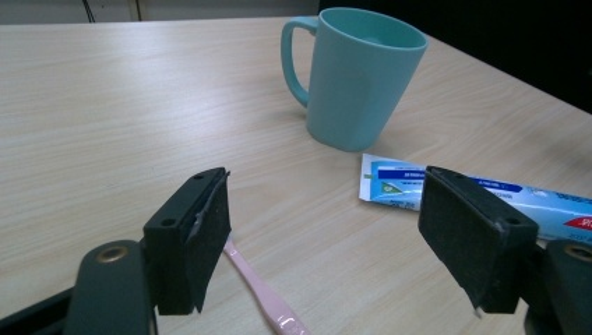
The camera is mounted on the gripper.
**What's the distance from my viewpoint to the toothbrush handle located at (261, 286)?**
approximately 172mm

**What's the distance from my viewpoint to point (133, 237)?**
approximately 181mm

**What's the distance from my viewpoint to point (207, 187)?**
approximately 85mm

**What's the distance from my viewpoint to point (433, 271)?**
approximately 200mm

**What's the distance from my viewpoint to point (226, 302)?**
approximately 163mm

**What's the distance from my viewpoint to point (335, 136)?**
approximately 269mm

